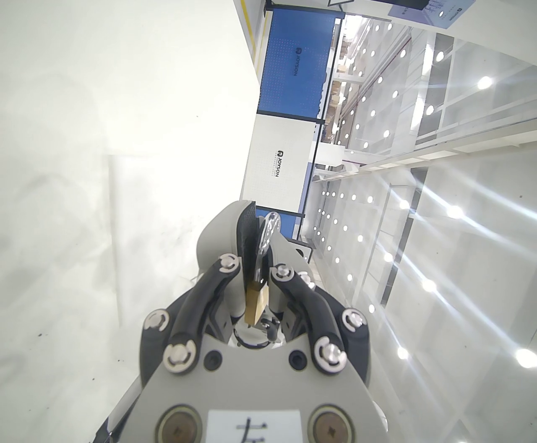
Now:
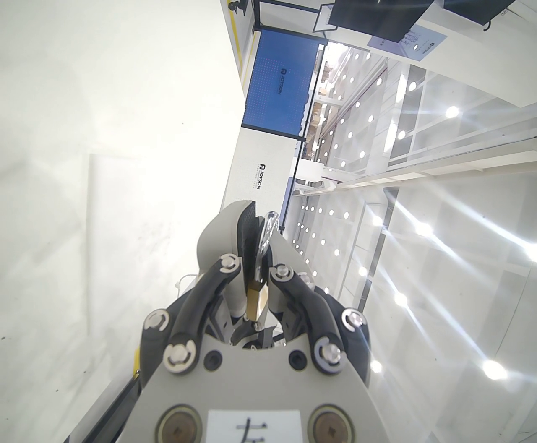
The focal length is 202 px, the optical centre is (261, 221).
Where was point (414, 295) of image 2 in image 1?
[443, 281]
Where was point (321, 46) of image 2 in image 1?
[338, 20]
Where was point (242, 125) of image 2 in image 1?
[258, 111]
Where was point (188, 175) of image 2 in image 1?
[205, 169]
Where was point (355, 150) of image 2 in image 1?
[379, 129]
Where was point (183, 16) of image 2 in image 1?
[190, 2]
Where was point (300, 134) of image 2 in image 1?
[319, 116]
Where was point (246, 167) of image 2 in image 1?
[263, 155]
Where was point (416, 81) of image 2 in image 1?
[443, 50]
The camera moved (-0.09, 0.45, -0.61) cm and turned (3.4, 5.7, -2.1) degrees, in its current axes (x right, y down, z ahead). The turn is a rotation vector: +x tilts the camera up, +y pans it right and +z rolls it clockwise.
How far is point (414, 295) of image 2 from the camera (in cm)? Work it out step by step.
Match in image 1: (443, 281)
Lens distortion: too large to triangulate
Estimated depth: about 528.5 cm
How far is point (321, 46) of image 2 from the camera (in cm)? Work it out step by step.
Match in image 1: (338, 20)
Lens distortion: too large to triangulate
Estimated depth: about 275.5 cm
